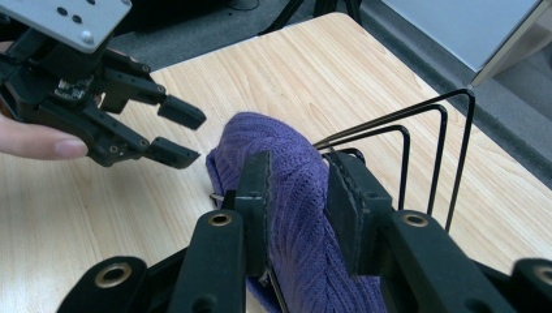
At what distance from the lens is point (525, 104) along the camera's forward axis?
4.004ft

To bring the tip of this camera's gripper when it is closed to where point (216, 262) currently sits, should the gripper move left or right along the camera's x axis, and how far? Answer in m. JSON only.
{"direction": "left", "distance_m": 0.020}

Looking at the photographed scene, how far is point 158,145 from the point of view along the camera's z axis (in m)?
0.218

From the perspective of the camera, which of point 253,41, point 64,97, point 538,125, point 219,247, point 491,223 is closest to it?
point 219,247

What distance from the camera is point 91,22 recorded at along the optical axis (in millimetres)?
164

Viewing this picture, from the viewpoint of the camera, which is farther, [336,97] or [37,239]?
[336,97]

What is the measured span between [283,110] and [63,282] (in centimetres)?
30.1

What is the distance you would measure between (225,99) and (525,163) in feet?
4.012

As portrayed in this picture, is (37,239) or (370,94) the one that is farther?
(370,94)

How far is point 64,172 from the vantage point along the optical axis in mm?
321

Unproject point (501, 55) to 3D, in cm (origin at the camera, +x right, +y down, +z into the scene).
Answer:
(90.4, -40.2, 112.2)

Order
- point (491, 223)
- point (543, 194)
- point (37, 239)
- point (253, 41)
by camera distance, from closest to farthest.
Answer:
point (37, 239), point (491, 223), point (543, 194), point (253, 41)

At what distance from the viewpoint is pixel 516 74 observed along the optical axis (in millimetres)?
1317

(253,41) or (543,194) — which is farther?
(253,41)

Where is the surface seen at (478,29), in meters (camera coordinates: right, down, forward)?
(0.823, -0.514, 1.138)

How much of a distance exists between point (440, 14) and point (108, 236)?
148.6cm

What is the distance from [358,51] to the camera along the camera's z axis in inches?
17.93

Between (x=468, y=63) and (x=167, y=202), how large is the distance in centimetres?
141.4

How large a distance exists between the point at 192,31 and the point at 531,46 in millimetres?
1577

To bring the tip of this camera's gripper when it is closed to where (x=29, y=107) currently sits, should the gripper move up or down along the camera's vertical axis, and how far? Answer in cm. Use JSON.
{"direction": "up", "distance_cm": 3.5}

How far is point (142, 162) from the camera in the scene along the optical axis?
0.332 meters

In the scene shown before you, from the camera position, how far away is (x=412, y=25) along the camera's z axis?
1370mm

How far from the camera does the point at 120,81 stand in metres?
0.226

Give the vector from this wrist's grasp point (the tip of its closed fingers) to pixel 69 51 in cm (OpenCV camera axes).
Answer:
(-13.1, -6.9, 5.4)

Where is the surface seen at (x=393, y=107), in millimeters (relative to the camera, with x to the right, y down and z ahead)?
(166, -68, 396)

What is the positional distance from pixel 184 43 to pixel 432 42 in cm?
118.2

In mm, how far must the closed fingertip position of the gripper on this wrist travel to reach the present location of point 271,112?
277
